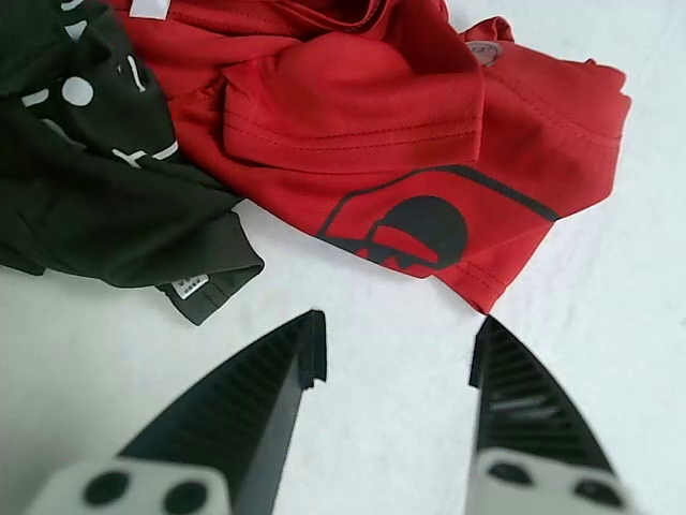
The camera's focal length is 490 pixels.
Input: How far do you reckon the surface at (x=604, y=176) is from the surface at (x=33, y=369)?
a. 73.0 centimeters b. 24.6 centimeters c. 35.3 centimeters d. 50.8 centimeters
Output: b. 24.6 centimeters
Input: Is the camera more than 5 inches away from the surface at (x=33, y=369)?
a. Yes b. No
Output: a. Yes
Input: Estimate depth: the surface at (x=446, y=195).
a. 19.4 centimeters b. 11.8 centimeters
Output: a. 19.4 centimeters
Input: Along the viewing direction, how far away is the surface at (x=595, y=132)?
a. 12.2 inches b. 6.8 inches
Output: b. 6.8 inches
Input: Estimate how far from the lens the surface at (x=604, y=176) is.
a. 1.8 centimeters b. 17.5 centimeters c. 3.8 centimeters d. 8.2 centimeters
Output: b. 17.5 centimeters
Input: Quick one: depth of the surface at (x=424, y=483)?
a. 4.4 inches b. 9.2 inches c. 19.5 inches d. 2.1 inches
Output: b. 9.2 inches
